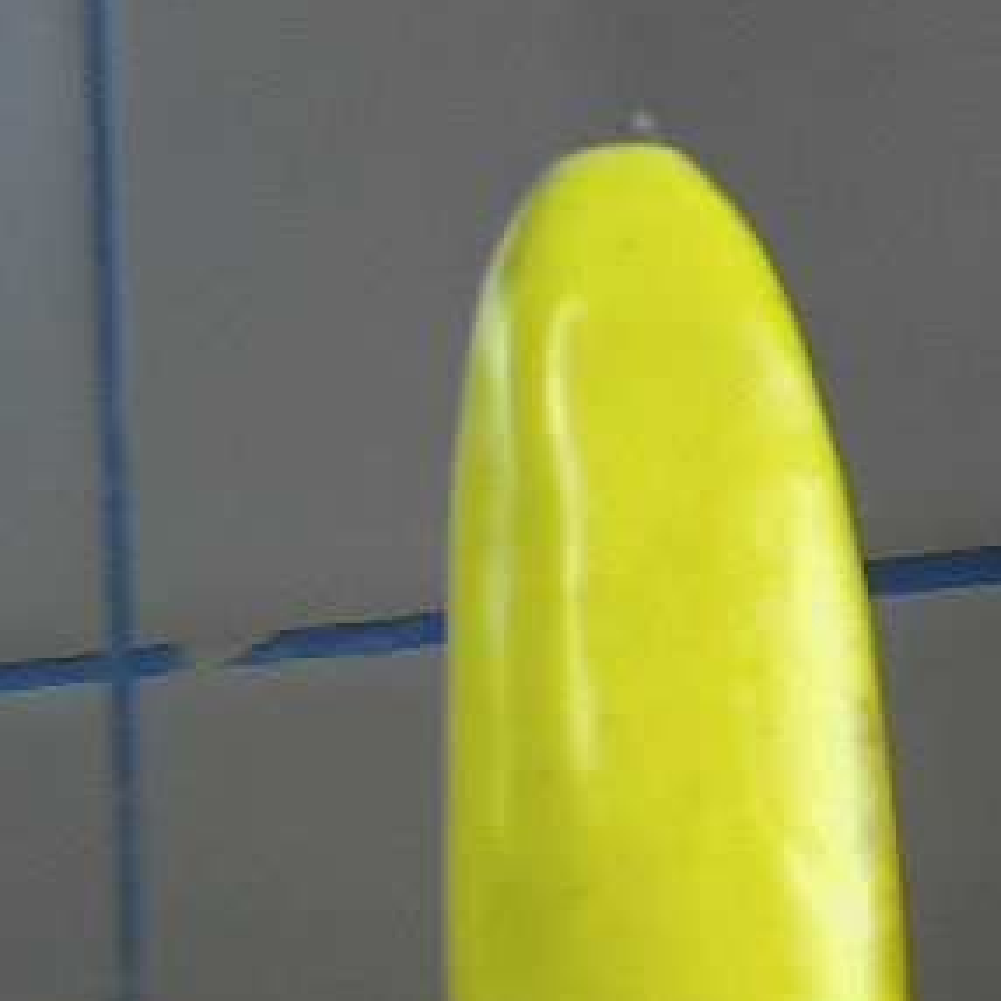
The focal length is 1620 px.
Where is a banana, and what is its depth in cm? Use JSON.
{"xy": [677, 915], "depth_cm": 11.6}
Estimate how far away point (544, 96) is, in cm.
49.5
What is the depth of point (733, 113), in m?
0.469
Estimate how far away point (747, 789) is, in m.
0.117
